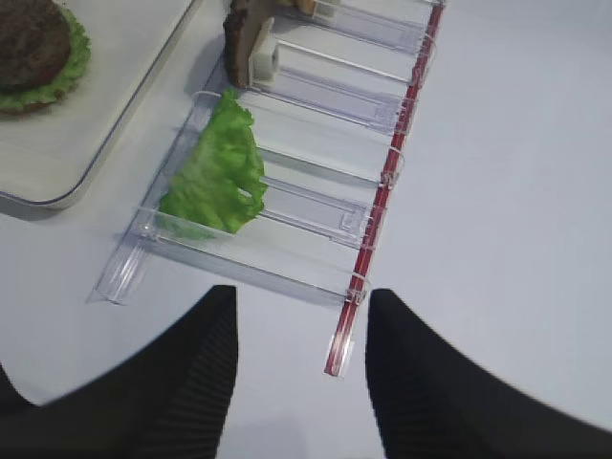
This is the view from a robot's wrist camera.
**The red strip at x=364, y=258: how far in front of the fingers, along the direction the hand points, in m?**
0.228 metres

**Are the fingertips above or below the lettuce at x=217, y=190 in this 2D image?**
Below

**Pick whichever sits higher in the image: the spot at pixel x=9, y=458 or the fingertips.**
The fingertips

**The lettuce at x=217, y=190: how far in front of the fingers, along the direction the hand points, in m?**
0.211 metres

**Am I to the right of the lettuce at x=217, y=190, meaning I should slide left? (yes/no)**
Yes

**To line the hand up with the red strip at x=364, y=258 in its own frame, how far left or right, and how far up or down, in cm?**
Right 4.7 centimetres, down 10.1 centimetres

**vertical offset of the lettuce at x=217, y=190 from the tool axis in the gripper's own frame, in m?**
Down 0.038 metres

